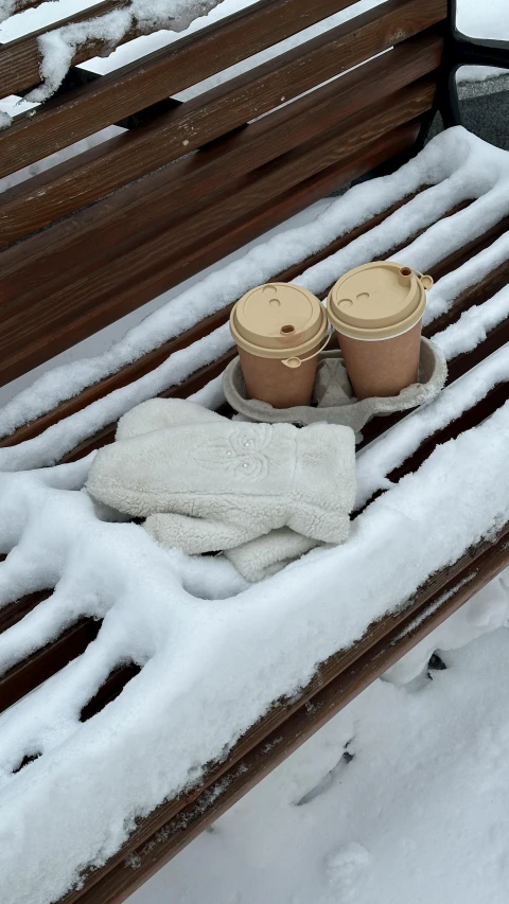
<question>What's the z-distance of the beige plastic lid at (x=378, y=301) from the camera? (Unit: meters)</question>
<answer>Looks like 1.208 meters.</answer>
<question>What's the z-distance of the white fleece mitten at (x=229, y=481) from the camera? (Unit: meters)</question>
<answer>Looks like 1.178 meters.</answer>
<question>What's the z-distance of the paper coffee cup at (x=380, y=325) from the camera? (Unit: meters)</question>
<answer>Looks like 1.197 meters.</answer>
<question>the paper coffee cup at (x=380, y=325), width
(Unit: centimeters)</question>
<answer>8.0 centimeters or so.</answer>
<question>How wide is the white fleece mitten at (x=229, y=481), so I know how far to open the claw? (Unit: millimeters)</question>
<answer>Somewhere near 109 millimeters.</answer>
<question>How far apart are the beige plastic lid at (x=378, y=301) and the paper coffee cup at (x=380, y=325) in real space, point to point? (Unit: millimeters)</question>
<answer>Close to 25 millimeters.</answer>
